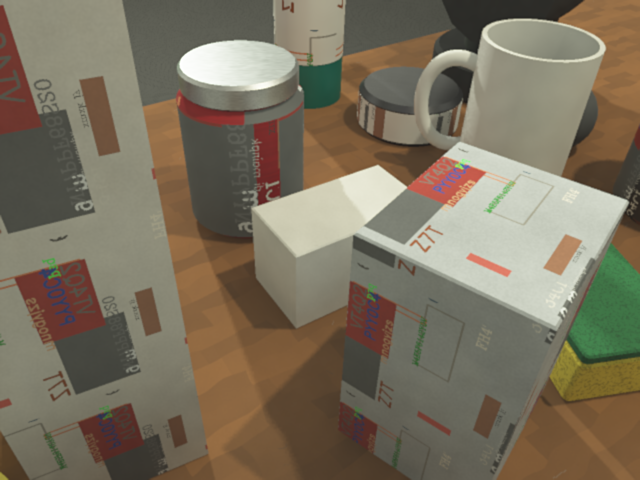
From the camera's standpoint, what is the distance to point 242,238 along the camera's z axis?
1.188 ft

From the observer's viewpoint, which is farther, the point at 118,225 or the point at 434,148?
the point at 434,148

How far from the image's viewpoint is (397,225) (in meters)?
0.188

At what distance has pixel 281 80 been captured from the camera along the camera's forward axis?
0.999 feet

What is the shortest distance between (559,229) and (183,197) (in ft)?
0.893

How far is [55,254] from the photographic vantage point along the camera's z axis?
155mm

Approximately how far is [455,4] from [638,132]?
7.86 inches

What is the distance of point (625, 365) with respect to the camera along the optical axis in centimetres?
26.0

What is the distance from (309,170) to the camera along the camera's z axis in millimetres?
426

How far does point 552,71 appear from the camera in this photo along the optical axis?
0.327 meters

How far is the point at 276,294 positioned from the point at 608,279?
0.173m

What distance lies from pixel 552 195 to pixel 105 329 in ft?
0.523

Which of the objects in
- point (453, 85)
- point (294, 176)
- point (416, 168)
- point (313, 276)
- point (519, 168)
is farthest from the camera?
point (453, 85)

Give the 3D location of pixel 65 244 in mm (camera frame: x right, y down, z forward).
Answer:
(-70, 1, 155)

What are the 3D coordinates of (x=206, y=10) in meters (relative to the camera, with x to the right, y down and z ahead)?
(-0.583, -1.178, 2.907)

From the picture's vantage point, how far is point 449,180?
209 mm

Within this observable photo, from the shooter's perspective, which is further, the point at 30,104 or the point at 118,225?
the point at 118,225
